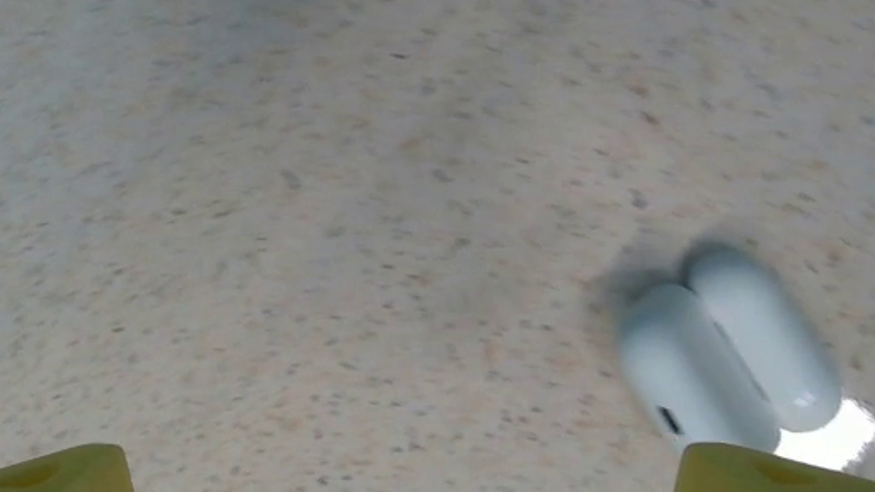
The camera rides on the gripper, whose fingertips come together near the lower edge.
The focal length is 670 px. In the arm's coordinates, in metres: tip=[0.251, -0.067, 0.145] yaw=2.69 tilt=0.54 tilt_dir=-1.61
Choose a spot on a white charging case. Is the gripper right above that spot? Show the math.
White charging case: pixel (698, 392)
Where the gripper would land: (493, 343)
Error right in the image ≈ 0.060 m
Error up in the image ≈ -0.009 m
Image right, in the arm's axes = (cos(yaw), sin(yaw)) = (cos(2.69), sin(2.69)) = (-0.900, 0.436)
Image up, in the arm's axes = (-sin(yaw), cos(yaw)) = (-0.436, -0.900)
Move = error right × image right + error up × image up = 0.060 × (-0.900, 0.436) + (-0.009) × (-0.436, -0.900) = (-0.050, 0.034) m
New position = tip + move = (0.251, -0.067) + (-0.050, 0.034) = (0.201, -0.033) m
Distance to move = √((-0.050)² + 0.034²) = 0.060 m
Lined up (within 0.02 m)? 0.060 ≥ 0.02, so no
